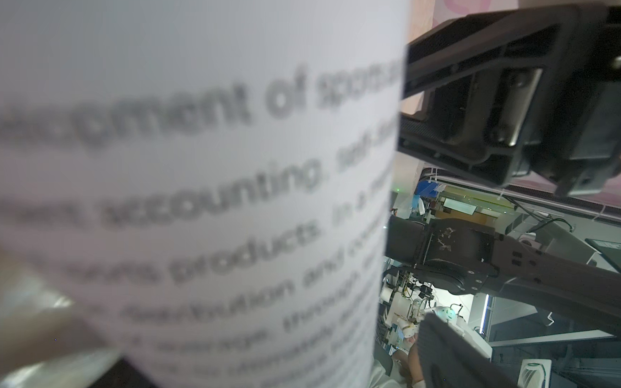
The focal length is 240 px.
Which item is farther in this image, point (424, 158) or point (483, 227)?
point (483, 227)

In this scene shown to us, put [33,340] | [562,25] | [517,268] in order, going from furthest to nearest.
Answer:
[517,268] → [562,25] → [33,340]

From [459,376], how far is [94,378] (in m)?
0.11

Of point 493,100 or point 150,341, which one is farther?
point 493,100

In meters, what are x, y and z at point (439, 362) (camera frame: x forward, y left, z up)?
(0.084, -0.044, -0.054)

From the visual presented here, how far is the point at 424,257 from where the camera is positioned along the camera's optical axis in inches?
12.97

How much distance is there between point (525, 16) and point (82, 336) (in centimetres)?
17.6

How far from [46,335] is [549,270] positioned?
0.41m

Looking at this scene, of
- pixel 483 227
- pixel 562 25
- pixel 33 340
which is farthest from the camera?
pixel 483 227

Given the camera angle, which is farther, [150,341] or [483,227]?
[483,227]

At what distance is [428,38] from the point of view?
5.23 inches

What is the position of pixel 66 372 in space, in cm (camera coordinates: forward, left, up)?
(6.4, 6.7, -4.6)

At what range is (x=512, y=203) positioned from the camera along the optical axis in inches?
25.10

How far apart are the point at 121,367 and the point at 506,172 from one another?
0.16 m

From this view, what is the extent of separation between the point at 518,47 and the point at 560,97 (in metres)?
0.03

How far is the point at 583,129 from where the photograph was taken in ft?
0.31

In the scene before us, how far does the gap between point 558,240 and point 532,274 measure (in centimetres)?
52.2

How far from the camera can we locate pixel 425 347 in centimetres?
9.2

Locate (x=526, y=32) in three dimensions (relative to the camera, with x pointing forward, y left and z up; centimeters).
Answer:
(8.7, -7.7, 5.4)

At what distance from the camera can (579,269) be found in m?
0.28

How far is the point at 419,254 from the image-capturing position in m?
0.34

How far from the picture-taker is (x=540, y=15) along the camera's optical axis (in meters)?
0.09

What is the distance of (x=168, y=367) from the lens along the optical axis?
6.2 cm
